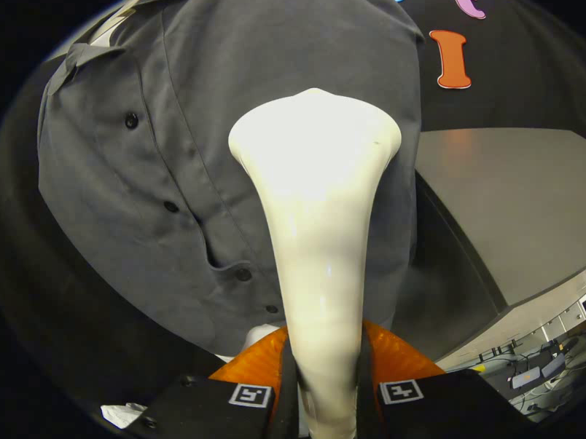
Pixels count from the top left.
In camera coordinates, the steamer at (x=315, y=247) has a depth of 10.1cm.
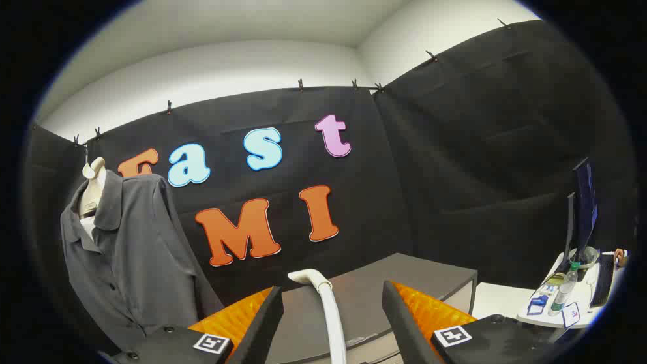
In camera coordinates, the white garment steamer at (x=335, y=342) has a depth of 23.7cm.
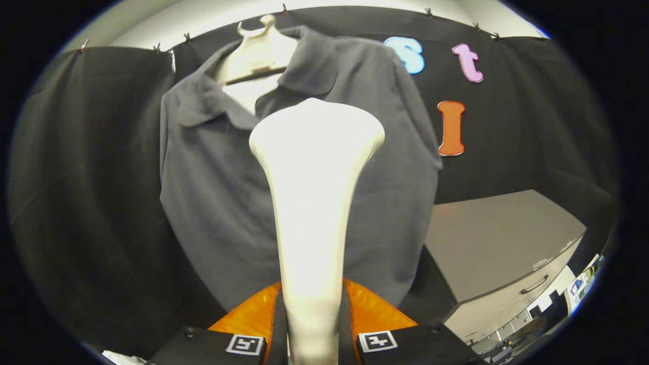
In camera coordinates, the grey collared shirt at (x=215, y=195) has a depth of 23.1cm.
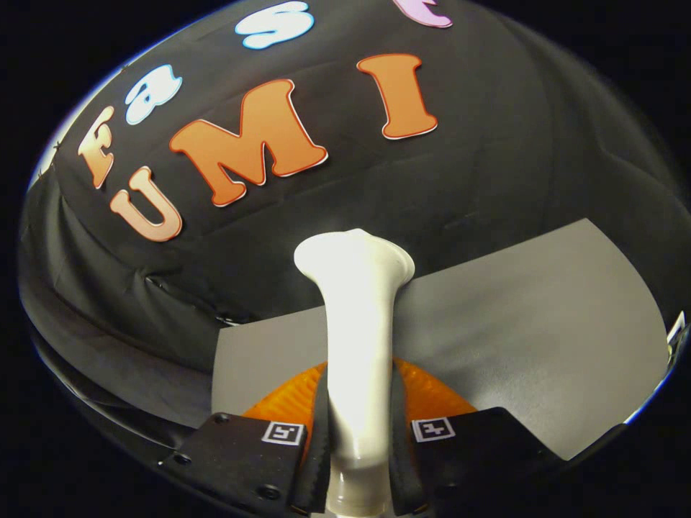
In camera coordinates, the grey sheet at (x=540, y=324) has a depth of 15.8cm.
